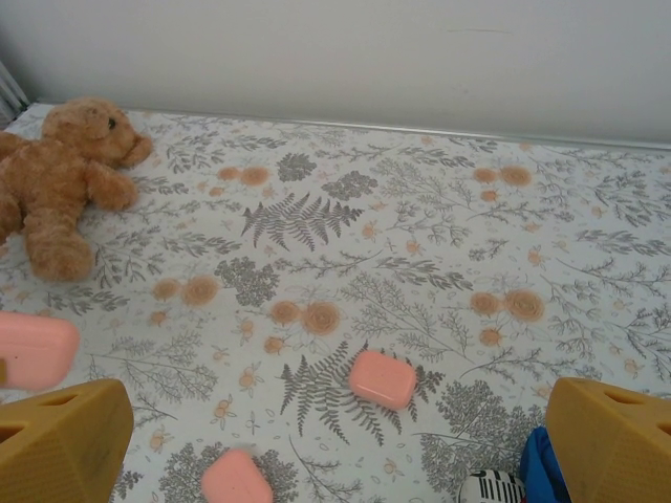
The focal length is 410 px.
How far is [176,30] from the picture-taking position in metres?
0.649

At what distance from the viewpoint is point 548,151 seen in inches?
22.88

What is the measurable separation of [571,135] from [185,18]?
619mm

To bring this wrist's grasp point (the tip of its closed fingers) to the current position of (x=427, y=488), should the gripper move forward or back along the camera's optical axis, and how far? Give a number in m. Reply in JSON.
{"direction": "forward", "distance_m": 0.247}

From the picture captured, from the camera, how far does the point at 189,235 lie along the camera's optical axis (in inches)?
20.92

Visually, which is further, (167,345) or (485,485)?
(167,345)

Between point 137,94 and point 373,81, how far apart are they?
0.450 m

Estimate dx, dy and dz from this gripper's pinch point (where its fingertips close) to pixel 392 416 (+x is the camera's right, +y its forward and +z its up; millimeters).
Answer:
(51, 284, -118)

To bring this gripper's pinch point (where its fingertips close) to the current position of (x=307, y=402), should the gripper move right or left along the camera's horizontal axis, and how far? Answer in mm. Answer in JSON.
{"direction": "left", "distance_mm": 28}

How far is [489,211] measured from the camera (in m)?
0.521

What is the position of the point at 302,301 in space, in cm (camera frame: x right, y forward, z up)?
(-3.8, 46.0, -5.6)

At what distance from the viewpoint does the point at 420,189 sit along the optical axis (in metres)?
0.552

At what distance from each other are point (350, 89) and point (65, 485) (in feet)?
2.170

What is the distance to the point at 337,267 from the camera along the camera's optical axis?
484mm

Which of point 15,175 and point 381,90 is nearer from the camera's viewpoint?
point 15,175

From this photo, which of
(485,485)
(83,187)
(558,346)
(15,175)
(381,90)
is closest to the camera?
(485,485)

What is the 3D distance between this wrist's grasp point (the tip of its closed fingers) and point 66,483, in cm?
5.4

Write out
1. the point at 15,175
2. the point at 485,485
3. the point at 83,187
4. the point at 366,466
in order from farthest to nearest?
the point at 83,187 → the point at 15,175 → the point at 366,466 → the point at 485,485

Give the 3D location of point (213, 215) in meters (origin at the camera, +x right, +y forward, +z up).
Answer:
(-0.164, 0.551, 0.047)

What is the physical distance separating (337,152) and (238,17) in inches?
9.79

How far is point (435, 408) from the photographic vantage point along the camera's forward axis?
37.9cm

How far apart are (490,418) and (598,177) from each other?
0.368 m

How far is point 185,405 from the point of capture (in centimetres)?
39.7

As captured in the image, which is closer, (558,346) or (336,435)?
(336,435)

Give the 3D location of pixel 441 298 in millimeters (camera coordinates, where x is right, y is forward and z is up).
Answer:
(115, 449, -52)

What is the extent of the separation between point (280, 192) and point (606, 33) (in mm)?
462

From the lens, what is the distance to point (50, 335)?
0.799 feet
